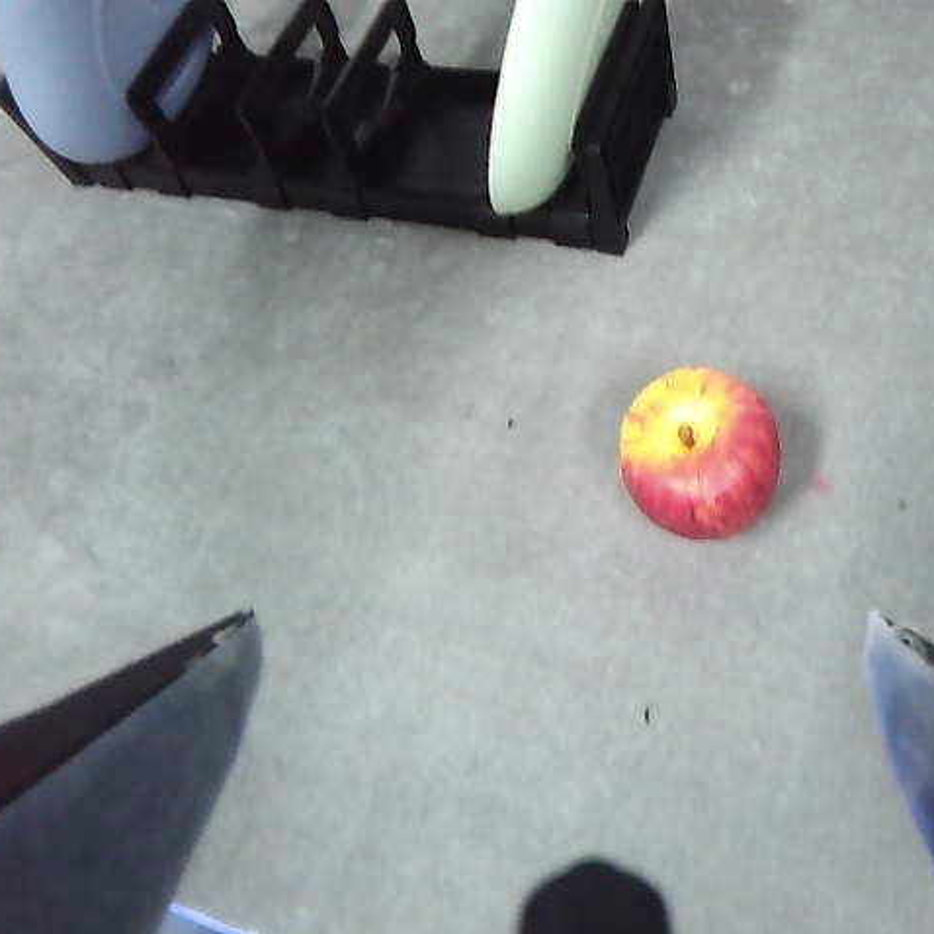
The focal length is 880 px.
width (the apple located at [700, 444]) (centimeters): 6.6
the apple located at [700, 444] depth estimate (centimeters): 36.7
